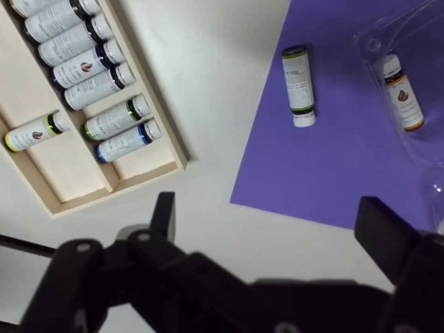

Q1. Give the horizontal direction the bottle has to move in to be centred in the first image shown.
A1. left

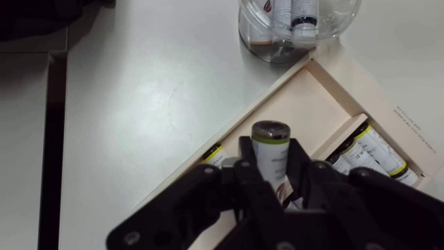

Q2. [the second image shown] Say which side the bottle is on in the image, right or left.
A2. right

